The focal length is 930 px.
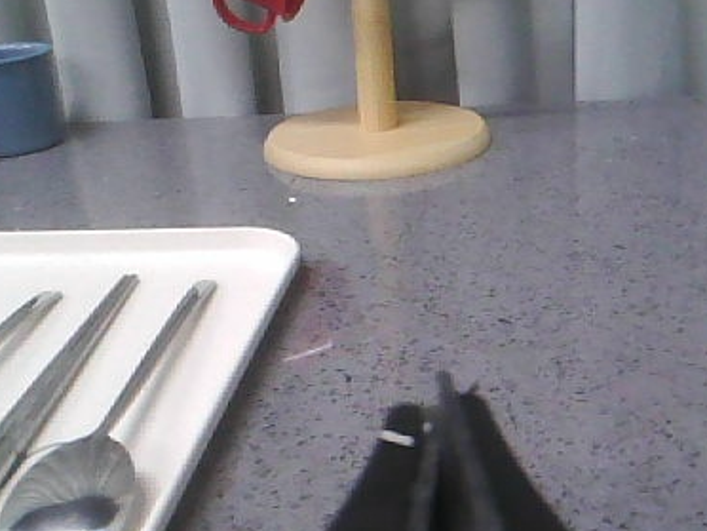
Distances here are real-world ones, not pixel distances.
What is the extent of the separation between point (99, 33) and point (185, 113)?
0.282 ft

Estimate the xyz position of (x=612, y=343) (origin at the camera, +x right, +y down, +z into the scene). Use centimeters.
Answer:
(9.8, 2.9, 34.9)

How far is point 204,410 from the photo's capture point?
0.330 m

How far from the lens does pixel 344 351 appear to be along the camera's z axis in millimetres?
363

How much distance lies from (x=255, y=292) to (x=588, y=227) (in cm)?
16.7

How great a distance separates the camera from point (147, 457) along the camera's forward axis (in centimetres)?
30.9

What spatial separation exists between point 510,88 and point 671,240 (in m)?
0.287

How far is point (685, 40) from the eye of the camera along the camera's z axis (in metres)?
0.667

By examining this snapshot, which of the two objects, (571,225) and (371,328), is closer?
(371,328)

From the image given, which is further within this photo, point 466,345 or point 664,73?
point 664,73

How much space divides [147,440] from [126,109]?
0.481m

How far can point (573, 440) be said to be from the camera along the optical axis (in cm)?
29.5

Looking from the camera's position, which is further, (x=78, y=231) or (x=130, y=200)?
(x=130, y=200)

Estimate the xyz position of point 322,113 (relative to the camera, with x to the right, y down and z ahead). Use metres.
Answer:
(-0.023, -0.110, 0.673)

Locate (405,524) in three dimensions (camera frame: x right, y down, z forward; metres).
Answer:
(0.005, 0.023, 0.085)

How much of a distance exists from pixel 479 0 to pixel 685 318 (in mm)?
372

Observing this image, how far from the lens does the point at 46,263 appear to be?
1.534ft

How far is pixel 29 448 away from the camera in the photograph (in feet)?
1.055

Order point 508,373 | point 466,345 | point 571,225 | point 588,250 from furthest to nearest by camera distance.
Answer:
point 571,225 > point 588,250 > point 466,345 > point 508,373

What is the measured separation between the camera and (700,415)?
300 mm

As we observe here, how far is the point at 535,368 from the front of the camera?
0.337 m

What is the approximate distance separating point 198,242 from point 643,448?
245 mm

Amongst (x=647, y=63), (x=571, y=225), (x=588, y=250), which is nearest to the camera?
(x=588, y=250)
